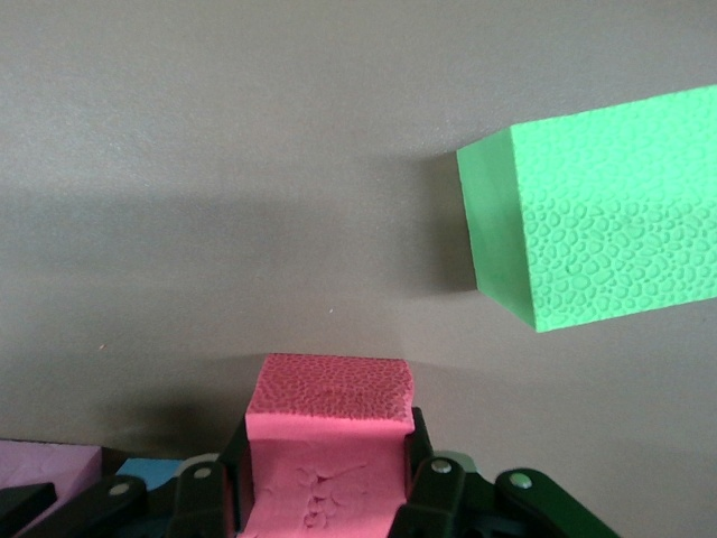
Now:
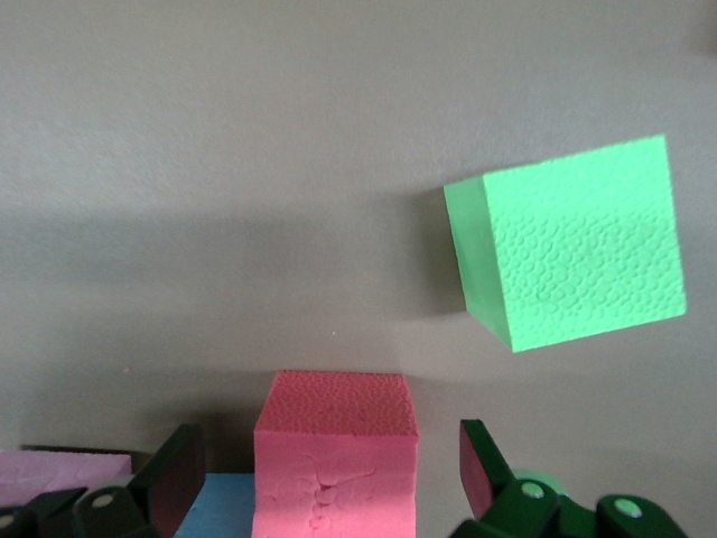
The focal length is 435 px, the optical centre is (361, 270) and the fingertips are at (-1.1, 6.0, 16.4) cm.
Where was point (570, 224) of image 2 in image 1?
[608, 187]
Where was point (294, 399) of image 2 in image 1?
[288, 382]
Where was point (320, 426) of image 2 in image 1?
[318, 409]
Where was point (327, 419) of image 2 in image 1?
[324, 403]
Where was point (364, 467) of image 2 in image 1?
[360, 457]
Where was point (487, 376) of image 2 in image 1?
[497, 361]
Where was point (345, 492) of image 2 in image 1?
[341, 485]
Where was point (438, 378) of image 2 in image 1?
[444, 362]
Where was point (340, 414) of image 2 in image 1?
[337, 397]
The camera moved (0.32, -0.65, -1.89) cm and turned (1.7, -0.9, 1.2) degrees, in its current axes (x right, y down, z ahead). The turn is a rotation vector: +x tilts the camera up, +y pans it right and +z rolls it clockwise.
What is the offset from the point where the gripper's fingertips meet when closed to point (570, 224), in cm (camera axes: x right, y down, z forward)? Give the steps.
Match in image 1: (608, 187)
Lens distortion: small
Without the rotation = (608, 187) rotated by (-1.7, 0.9, -1.2) degrees = (614, 194)
Parallax in x = 614 - 570 = 44 px
Pixels from centre = 614 - 361 = 253 px
Depth = (focal length × move right - pixels from centre × move ahead) / parallax = (435 × 0.32 - 253 × (-1.89)) / 44 = (139.2 - (-478.17)) / 44 = 617.37 / 44 = 14.0 cm
Right of the camera = (x - centre x) × depth / focal length = (570 - 361) × 14.0 / 435 = 6.7 cm
Down from the camera = (y - centre y) × depth / focal length = (224 - 270) × 14.0 / 435 = -1.5 cm
From the fingertips = (right, down, depth) - fingertips = (6.7, -1.5, 14.0) - (-1.1, 6.0, 16.4) = (7.8, -7.5, -2.4) cm
Would closing now pinch that exact spot? no
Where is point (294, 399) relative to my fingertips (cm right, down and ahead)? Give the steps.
Match in image 1: (288, 382)
Lens distortion: small
Without the rotation = (288, 382) rotated by (-1.7, 0.9, -1.2) degrees = (297, 397)
Parallax in x = 297 - 294 = 3 px, too small to triangulate
Depth by eye ≈ 17.3 cm
Right of the camera = (x - centre x) × depth / focal length = (294 - 361) × 17.3 / 435 = -2.7 cm
Down from the camera = (y - centre y) × depth / focal length = (399 - 270) × 17.3 / 435 = 5.1 cm
From the fingertips = (right, down, depth) - fingertips = (-2.7, 5.1, 17.3) - (-1.1, 6.0, 16.4) = (-1.6, -0.9, 0.9) cm
Would closing now pinch that exact spot? maybe
